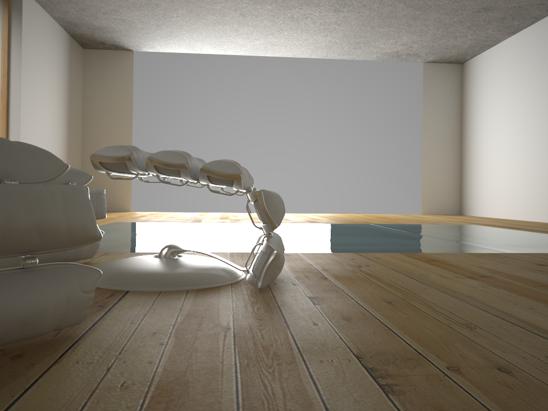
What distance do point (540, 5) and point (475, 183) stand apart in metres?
2.75

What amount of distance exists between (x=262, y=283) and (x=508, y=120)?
6084 millimetres

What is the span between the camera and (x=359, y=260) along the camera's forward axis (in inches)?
82.3

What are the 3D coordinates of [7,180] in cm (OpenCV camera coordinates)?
(-50, -2, 89)

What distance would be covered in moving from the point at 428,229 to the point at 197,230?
1.98 meters

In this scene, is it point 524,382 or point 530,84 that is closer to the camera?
point 524,382

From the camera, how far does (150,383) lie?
711 mm

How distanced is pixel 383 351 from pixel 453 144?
739cm

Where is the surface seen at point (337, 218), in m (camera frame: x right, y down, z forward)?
(0.81, 0.34, 6.08)

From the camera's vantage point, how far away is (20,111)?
5.04 m

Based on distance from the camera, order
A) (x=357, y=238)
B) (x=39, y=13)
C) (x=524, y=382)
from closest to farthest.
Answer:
(x=524, y=382), (x=357, y=238), (x=39, y=13)

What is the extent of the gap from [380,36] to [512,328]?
595 centimetres

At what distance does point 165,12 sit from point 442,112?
180 inches

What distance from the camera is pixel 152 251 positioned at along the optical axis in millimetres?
2336

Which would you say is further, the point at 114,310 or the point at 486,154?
the point at 486,154

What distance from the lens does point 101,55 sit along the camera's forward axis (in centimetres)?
717

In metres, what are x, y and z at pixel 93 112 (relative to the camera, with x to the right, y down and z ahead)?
(-2.72, -1.19, 7.15)

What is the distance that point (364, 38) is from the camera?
650 cm

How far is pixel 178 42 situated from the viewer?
267 inches

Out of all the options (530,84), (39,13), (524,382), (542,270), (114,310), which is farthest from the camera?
(530,84)

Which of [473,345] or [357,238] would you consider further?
[357,238]

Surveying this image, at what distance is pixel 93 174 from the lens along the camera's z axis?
7.15 meters

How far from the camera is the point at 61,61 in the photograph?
245 inches
